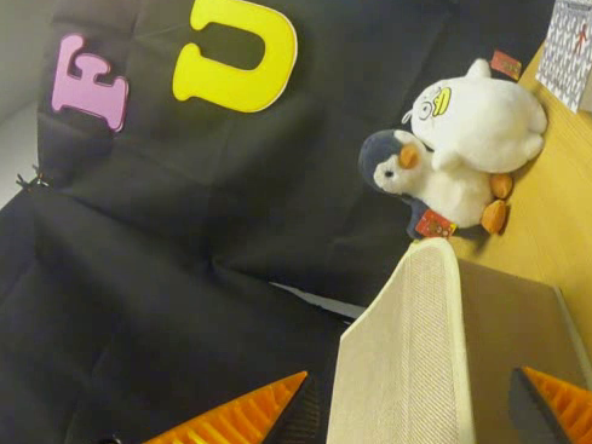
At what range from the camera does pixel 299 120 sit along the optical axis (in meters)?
0.901

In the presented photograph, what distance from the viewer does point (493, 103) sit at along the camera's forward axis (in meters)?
0.451

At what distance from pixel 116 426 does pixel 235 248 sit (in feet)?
2.227

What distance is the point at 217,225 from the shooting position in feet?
3.759

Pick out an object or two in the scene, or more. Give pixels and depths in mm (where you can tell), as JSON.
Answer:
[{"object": "pale raised lid", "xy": [395, 401]}, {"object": "booth wall", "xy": [172, 196], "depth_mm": 1127}]

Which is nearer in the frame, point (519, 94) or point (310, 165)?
point (519, 94)

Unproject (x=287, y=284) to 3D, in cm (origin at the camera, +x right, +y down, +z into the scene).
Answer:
(-3.2, 22.0, 121.4)

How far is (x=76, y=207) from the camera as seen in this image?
1.208 m

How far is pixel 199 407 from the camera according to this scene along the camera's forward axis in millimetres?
866

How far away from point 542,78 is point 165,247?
1.094 metres

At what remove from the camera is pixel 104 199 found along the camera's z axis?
1204mm

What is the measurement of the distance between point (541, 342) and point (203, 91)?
3.027ft

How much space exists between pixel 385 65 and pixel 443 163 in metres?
0.397

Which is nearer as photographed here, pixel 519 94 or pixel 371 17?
pixel 519 94

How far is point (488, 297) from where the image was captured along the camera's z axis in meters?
0.285

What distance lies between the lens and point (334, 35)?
0.762 metres

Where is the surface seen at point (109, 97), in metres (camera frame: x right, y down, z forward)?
(-0.560, -0.389, 1.000)

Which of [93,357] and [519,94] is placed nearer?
[519,94]
